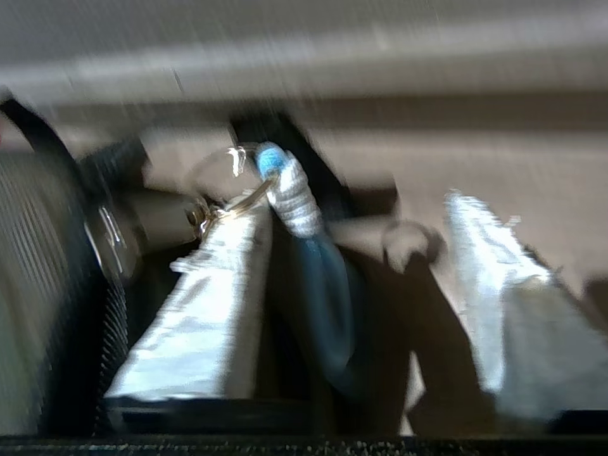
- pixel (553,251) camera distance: 189 millimeters
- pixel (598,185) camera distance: 184 millimeters
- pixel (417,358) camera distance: 196 millimeters
